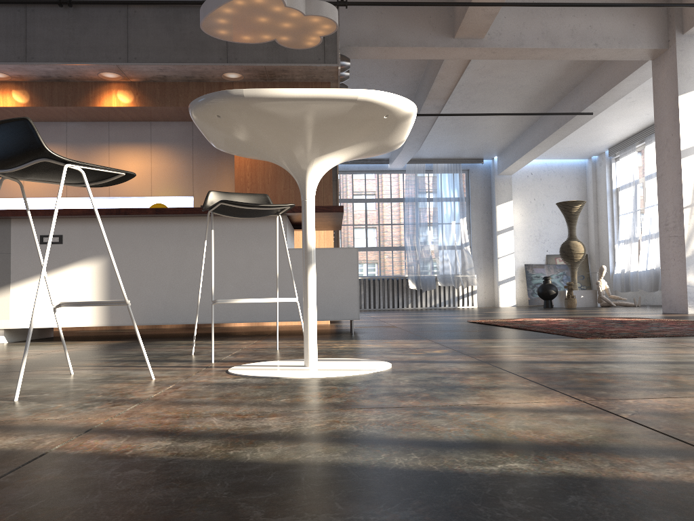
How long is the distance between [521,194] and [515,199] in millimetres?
218

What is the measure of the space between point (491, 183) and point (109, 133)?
1124 centimetres

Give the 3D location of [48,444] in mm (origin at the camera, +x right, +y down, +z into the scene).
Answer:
(-603, 318, 1117)

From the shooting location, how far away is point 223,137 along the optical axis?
224 cm

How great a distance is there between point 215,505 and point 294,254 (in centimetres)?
382

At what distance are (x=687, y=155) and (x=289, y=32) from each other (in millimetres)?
5117

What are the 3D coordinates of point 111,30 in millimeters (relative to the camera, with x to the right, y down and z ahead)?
(-2667, -2476, 6126)

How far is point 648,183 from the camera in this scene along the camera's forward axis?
1358 cm

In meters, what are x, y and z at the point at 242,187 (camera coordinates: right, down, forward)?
(-1.44, -0.95, 6.62)

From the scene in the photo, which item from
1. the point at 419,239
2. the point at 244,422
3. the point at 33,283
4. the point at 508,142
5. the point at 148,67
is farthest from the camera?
the point at 419,239

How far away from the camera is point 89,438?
1159 mm

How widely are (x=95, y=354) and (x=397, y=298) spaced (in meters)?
12.7

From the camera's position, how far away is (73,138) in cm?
707

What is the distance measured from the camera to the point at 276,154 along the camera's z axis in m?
2.25

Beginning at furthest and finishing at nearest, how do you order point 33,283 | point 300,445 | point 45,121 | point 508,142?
point 508,142
point 45,121
point 33,283
point 300,445

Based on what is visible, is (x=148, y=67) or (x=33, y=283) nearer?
(x=33, y=283)

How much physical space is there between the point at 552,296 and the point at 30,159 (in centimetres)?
1222

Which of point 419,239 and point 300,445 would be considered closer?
point 300,445

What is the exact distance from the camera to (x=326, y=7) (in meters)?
5.07

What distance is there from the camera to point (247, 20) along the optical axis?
5096 mm

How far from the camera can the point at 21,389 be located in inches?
74.5

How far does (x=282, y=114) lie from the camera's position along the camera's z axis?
6.61 ft

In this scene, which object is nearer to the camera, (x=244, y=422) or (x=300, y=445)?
(x=300, y=445)
